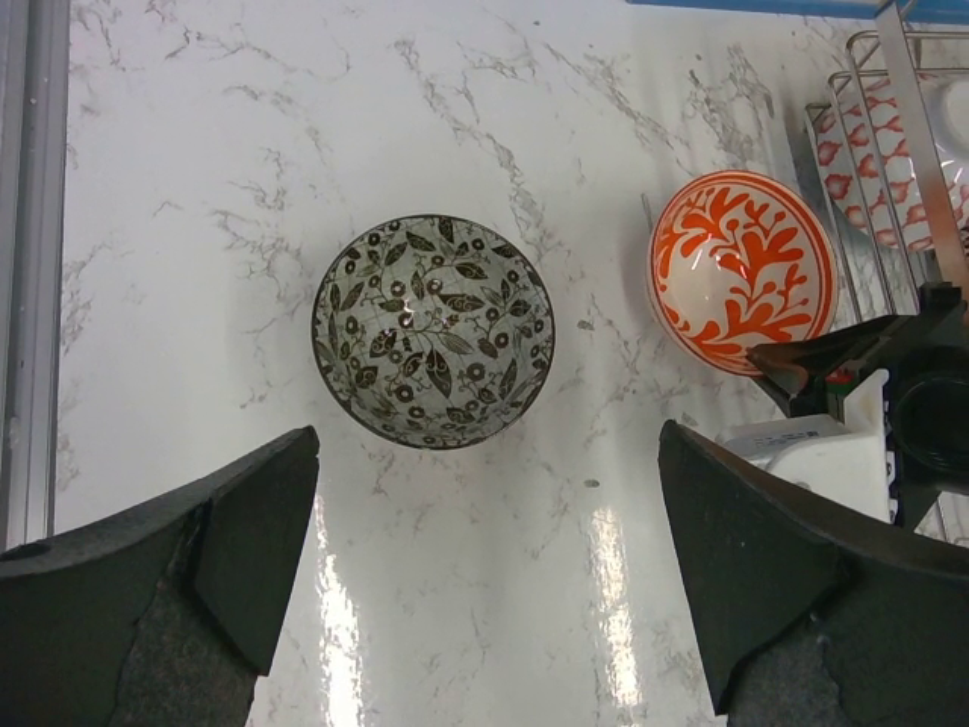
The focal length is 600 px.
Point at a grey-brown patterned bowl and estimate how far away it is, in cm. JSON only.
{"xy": [435, 324], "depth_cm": 33.6}
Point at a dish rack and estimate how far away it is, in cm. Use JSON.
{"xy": [897, 52], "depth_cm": 30.6}
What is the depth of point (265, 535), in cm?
11.5
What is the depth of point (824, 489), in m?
0.18
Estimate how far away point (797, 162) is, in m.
0.41
